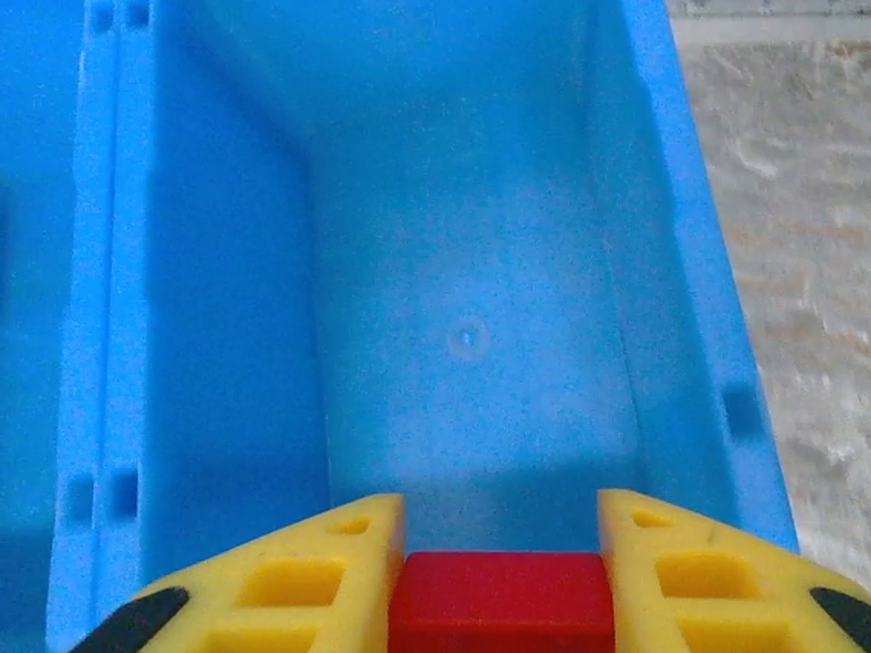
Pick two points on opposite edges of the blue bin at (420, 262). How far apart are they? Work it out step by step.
Real size ≈ 15.1 cm
Opposite edges: (110, 288), (712, 204)
Size in the image = √((712 − 110)² + (288 − 204)²) = 608 px
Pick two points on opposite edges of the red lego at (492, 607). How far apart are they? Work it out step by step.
Real size ≈ 2.7 cm
Opposite edges: (391, 607), (611, 607)
Size in the image = 611 − 391 = 220 px
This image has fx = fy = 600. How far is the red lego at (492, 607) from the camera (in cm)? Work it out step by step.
Distance = focal length × real size / size in the image = 600 × 2.7 / 220 = 7.4 cm
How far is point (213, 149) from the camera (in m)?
0.20
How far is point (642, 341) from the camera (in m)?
0.20
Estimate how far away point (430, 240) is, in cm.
26.1
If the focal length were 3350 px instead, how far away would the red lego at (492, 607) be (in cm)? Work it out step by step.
Distance = focal length × real size / size in the image = 3350 × 2.7 / 220 = 41.1 cm
